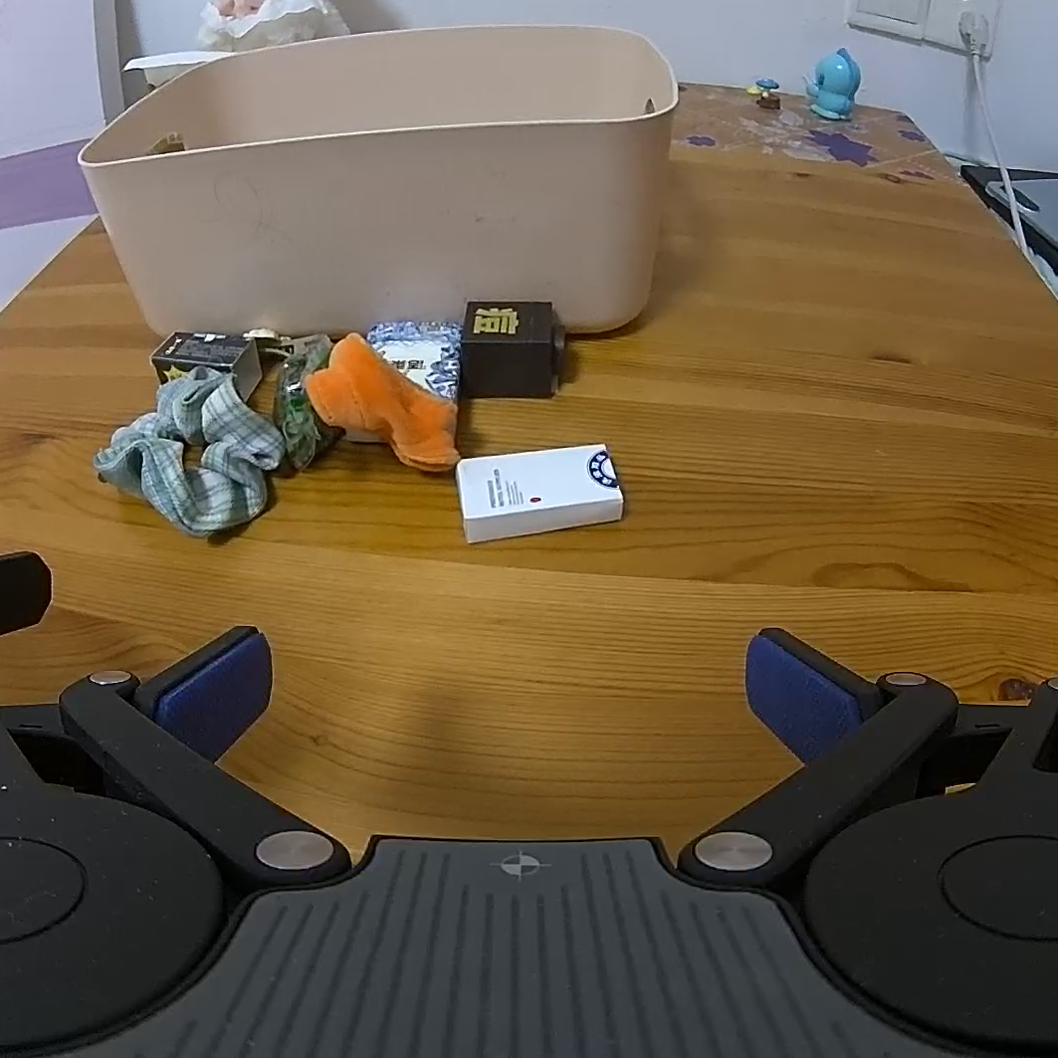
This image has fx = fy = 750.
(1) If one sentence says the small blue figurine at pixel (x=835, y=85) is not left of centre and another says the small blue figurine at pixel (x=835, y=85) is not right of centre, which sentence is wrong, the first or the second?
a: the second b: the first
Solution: a
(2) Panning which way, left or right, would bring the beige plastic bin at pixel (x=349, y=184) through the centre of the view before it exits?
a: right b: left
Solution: b
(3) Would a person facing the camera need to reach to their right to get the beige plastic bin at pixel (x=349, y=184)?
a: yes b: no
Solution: a
